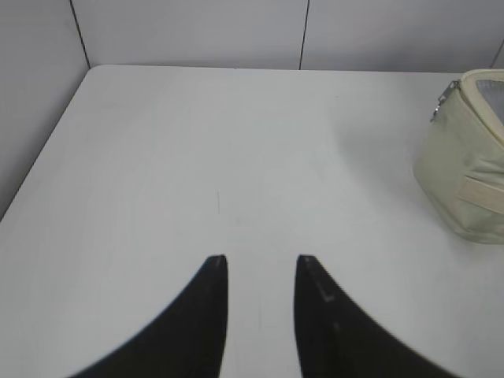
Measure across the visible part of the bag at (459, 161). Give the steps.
True size ≈ 16.5 cm
Edges: (459, 80), (459, 234)
Size in pixels = 234 - 80 = 154 px
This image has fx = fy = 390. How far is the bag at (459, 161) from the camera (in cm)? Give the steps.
Distance = focal length × true size / size in pixels = 390 × 16.5 / 154 = 41.8 cm
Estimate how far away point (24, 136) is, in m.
0.50
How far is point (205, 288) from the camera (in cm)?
9.4
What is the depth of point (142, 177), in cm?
48.1
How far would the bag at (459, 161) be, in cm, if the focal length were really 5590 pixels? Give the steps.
Distance = focal length × true size / size in pixels = 5590 × 16.5 / 154 = 598.9 cm
